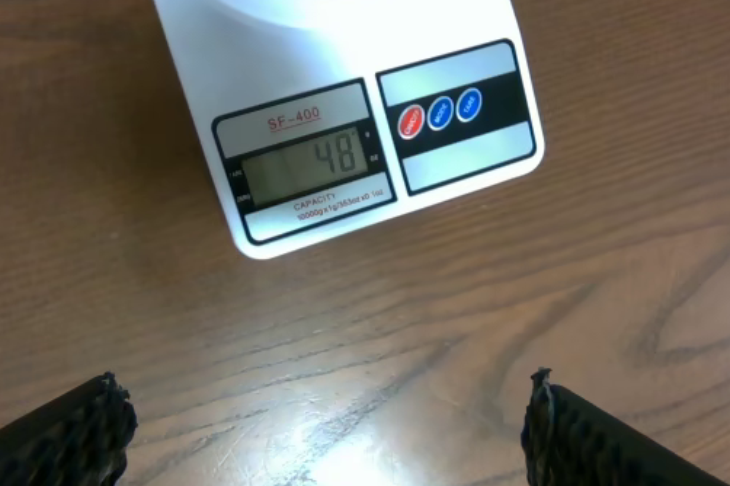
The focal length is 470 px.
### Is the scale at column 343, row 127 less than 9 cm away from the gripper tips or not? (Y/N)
N

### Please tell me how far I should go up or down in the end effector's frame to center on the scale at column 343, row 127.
2.8 cm up

